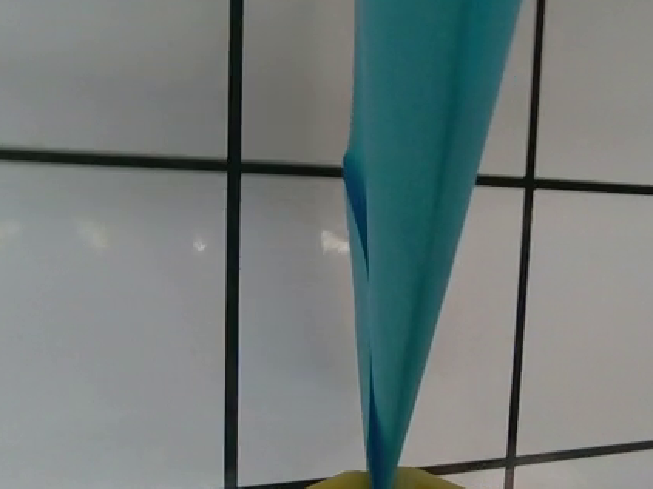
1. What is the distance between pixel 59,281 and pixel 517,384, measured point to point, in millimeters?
About 153 millimeters apart.
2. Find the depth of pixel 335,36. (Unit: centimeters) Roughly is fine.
Pixel 335,36 sits about 19 centimeters away.
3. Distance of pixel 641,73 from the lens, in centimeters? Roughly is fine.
22 centimeters.
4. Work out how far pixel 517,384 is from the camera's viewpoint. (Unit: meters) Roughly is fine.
It's 0.21 meters away.
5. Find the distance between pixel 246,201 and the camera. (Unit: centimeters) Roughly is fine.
I'd say 18 centimeters.
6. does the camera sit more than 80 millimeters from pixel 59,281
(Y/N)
Y
